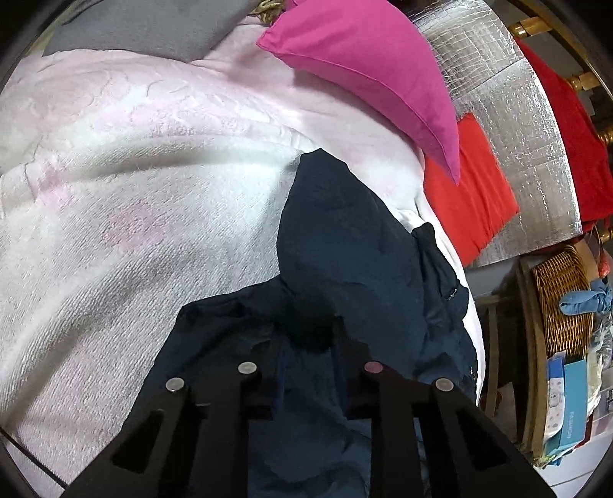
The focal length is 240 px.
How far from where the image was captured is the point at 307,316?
12.7 centimetres

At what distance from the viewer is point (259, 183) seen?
0.612ft

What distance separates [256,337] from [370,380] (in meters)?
0.070

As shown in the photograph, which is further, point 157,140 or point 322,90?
point 322,90

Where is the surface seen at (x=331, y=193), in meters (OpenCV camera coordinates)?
(0.020, -0.056, 0.183)

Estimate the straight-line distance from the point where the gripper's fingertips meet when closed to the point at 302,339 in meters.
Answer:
0.010

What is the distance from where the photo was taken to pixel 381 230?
21.4 cm

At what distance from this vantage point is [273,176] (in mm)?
199

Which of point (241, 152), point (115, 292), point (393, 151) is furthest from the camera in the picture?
point (393, 151)

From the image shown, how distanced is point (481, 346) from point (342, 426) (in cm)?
71.3

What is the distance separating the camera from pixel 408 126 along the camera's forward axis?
274mm

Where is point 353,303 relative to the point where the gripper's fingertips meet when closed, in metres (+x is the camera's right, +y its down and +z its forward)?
(0.030, -0.009, 0.015)

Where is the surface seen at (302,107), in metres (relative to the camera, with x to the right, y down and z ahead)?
(-0.004, -0.214, 0.274)

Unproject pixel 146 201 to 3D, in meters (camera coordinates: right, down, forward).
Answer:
(-0.100, -0.038, 0.119)

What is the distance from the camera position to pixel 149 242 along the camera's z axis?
0.115 meters

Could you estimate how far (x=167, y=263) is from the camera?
12.0 centimetres

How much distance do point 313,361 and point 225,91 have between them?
285 mm

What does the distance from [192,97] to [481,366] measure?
0.898 metres

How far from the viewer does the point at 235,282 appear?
0.488ft

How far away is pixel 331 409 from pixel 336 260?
105mm

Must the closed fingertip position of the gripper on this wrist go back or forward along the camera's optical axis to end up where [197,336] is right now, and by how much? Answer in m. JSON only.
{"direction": "back", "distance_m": 0.023}

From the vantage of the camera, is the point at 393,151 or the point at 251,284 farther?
the point at 393,151

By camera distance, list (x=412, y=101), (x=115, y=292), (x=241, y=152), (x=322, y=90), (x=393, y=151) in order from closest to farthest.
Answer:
1. (x=115, y=292)
2. (x=241, y=152)
3. (x=412, y=101)
4. (x=322, y=90)
5. (x=393, y=151)

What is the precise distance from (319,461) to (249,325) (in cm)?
11.4

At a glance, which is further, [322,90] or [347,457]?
[322,90]

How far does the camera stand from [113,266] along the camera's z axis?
96 millimetres

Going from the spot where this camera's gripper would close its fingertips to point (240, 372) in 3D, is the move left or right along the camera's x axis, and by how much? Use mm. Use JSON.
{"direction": "left", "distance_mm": 22}
